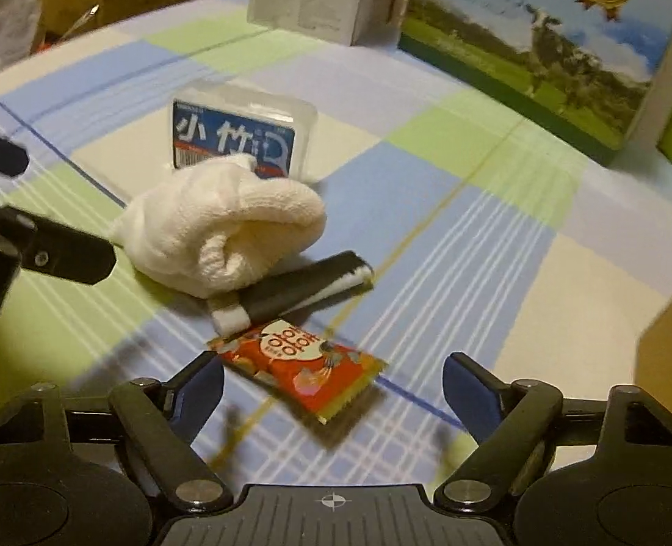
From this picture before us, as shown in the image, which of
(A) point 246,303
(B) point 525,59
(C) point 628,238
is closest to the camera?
(A) point 246,303

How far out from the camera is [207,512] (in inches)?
2.17

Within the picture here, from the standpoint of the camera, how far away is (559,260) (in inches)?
10.77

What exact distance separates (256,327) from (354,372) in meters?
0.051

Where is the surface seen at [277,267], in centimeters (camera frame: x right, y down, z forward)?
(-2.9, -0.3, 23.0)

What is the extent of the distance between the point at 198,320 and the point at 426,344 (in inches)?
4.25

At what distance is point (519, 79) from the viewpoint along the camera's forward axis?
1.314 feet

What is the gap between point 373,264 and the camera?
0.245 m

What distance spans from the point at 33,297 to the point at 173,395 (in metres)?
0.147

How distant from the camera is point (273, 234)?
0.198 meters

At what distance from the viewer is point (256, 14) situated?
465 millimetres

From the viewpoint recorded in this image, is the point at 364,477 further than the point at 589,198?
No

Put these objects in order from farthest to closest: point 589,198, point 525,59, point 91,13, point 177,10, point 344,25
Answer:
point 91,13 > point 177,10 > point 344,25 > point 525,59 > point 589,198

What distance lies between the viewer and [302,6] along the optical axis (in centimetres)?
44.2

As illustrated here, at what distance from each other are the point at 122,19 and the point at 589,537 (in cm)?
126.9

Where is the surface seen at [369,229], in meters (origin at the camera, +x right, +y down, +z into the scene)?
(0.019, -0.025, 0.264)

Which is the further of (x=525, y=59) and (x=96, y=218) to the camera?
(x=525, y=59)

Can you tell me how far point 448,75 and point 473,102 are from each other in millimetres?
62

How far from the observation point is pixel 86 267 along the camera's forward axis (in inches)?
5.58

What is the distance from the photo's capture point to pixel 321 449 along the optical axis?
0.172 m

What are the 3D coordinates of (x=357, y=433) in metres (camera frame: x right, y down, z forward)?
(0.009, 0.065, 0.179)

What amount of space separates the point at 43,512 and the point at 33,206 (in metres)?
0.244

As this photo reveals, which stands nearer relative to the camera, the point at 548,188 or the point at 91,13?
the point at 548,188
